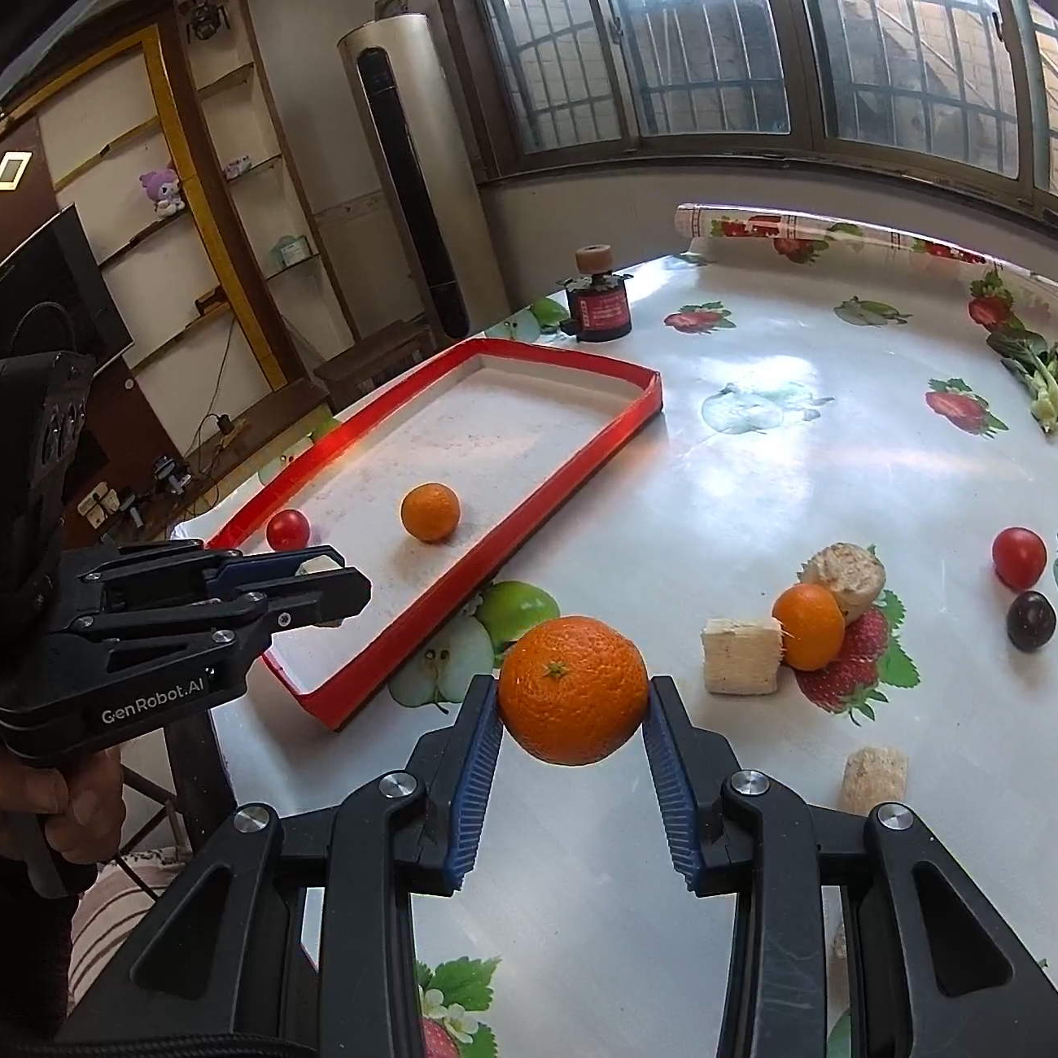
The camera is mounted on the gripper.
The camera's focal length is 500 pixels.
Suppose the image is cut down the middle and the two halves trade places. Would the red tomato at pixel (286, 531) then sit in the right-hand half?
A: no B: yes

B: yes

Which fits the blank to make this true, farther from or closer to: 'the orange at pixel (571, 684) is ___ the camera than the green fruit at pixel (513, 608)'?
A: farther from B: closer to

B: closer to

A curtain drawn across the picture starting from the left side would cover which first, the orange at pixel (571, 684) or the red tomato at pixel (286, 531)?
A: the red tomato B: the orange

A: the red tomato

